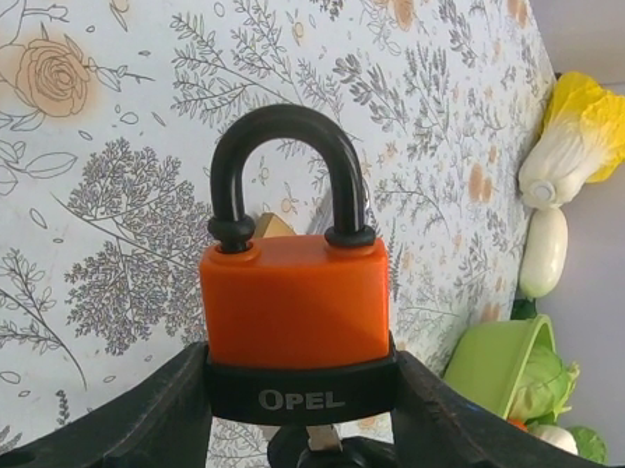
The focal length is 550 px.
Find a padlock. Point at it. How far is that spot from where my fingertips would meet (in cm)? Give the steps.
Where the fingertips would meet: at (301, 362), depth ≈ 14.9 cm
Padlock: at (297, 305), depth ≈ 11.9 cm
Forward = object depth − fingertip depth = 11.9 − 14.9 = -3.0 cm
Right of the fingertips ≈ -0.1 cm
Down from the fingertips ≈ -1.6 cm
Total distance = √(forward² + right² + down²) = √((-3.0)² + (-0.1)² + (-1.6)²) = 3.4 cm
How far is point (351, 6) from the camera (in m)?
0.339
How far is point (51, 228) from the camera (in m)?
0.204
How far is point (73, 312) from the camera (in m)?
0.218
